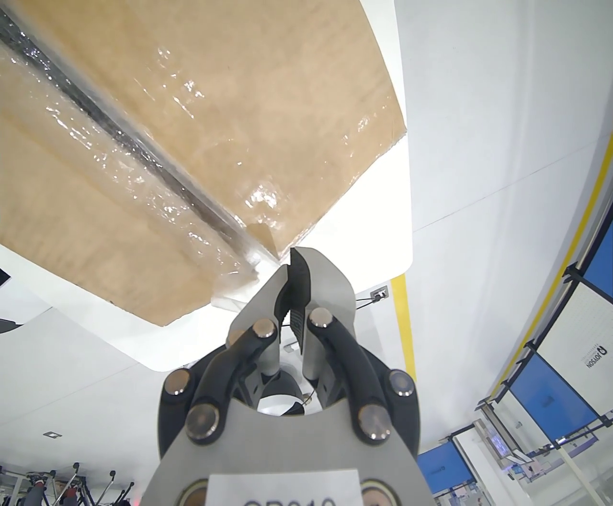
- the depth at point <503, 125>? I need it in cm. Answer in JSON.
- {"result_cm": 97.7}
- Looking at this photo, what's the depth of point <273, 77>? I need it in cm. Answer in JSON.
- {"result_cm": 10.0}
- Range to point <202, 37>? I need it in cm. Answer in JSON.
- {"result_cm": 8.4}
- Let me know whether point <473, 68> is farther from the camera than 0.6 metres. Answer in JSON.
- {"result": true}
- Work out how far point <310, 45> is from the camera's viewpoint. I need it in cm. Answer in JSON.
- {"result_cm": 10.0}
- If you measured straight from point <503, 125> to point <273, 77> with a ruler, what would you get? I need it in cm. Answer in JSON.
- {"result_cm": 139.9}
